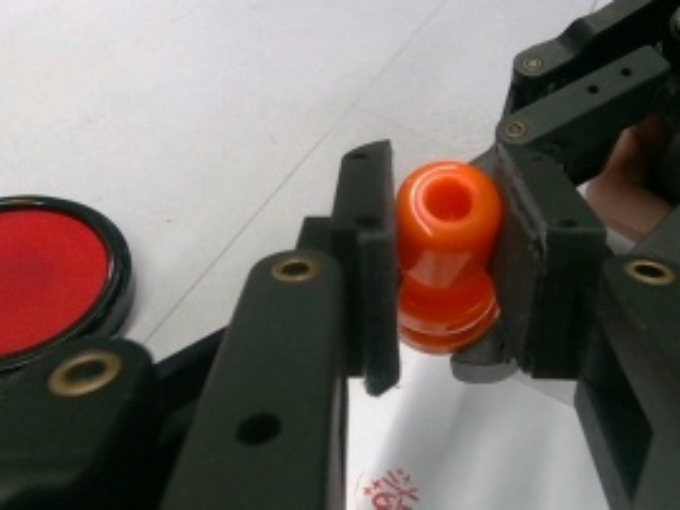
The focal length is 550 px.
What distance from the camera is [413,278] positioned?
10.3 cm

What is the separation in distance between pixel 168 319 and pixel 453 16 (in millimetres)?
268

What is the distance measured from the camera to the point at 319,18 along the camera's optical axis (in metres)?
0.321

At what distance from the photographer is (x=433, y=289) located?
4.06 inches

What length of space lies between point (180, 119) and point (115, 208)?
0.057m

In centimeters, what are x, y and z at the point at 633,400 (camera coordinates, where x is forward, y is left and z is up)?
(7.2, -4.1, -2.0)

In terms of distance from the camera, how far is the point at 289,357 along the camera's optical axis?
62 mm

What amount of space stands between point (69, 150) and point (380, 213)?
19.3cm

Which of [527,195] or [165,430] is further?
[527,195]

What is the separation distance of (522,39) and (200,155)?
225 millimetres

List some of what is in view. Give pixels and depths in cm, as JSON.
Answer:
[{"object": "small red imprint", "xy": [393, 503], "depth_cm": 16.4}, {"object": "orange stamp", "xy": [446, 253], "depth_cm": 9.6}]

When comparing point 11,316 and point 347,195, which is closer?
point 347,195

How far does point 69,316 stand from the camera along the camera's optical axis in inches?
6.98

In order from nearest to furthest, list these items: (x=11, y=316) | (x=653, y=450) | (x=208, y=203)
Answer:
(x=653, y=450) → (x=11, y=316) → (x=208, y=203)

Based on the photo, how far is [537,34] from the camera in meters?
0.349

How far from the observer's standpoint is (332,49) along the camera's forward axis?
0.304m

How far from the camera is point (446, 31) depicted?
0.334 meters

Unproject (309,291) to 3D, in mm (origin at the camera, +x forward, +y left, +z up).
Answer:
(72, 4, -5)
